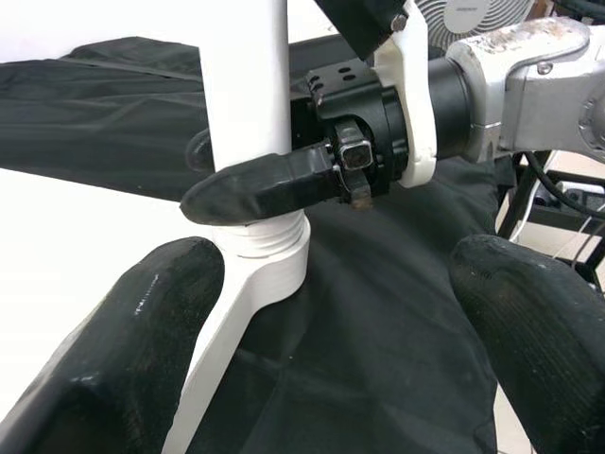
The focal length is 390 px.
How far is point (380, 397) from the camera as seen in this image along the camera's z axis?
150 millimetres

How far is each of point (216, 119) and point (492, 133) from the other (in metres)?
0.11

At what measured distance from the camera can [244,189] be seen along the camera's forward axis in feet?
0.44

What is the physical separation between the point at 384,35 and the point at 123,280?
10.8 centimetres

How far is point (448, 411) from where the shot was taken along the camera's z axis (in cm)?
14.5

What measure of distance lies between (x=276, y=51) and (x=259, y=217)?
6.1 centimetres

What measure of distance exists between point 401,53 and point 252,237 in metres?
0.09

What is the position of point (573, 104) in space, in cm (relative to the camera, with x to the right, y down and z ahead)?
(10.1, -4.6, 14.4)

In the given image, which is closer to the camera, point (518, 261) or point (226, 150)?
point (518, 261)

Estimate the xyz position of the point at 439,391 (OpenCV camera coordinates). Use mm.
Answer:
(53, 65, 151)

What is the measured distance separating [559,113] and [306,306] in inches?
5.30

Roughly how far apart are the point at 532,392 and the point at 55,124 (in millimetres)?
395

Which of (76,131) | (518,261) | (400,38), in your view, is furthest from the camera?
(76,131)

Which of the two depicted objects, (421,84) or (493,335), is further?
(421,84)

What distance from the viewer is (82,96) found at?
37.9cm

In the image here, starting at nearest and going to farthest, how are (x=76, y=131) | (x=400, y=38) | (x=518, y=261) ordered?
1. (x=518, y=261)
2. (x=400, y=38)
3. (x=76, y=131)

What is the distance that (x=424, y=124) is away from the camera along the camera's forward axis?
0.456 feet

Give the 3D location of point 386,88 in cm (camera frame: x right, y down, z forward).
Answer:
(3.0, -5.1, 14.2)

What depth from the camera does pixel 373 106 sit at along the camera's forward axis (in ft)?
0.46

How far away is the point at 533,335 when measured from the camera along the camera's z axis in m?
0.07

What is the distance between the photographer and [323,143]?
0.14 meters

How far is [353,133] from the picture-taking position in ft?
0.44

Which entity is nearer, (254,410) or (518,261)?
(518,261)
